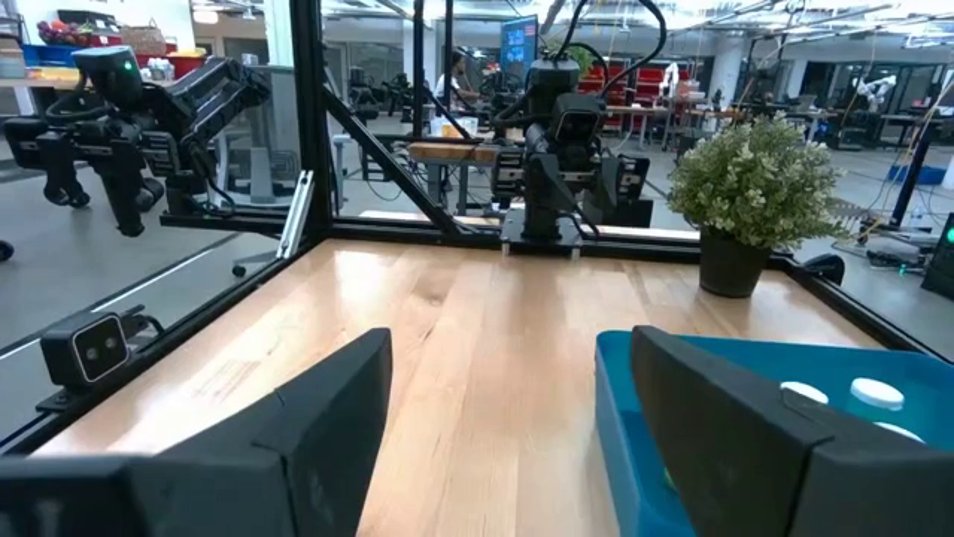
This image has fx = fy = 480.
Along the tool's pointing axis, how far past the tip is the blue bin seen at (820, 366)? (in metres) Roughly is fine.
0.22 m in the pointing direction.
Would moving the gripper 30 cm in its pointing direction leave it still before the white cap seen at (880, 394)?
No.
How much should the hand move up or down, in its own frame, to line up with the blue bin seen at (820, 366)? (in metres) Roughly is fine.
The TCP, moving up or down in the gripper's frame to center on the blue bin seen at (820, 366), needs to go 0.14 m down.
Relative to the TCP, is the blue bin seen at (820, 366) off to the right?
Yes.
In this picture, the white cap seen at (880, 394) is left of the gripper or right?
Right for the white cap seen at (880, 394).
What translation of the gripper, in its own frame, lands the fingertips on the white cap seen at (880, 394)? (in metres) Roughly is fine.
Go 0.25 m to the right, 0.13 m down and 0.17 m forward.
